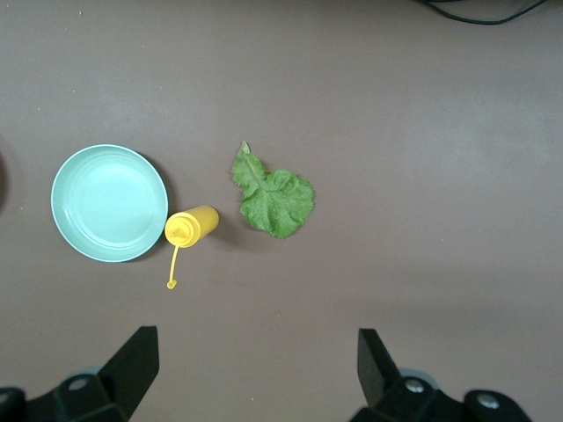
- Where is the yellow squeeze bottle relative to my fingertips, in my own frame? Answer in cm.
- Left by 10.6 centimetres, up by 0.8 centimetres, forward by 28.1 centimetres.
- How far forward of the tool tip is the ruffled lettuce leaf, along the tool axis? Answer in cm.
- 41.4 centimetres.
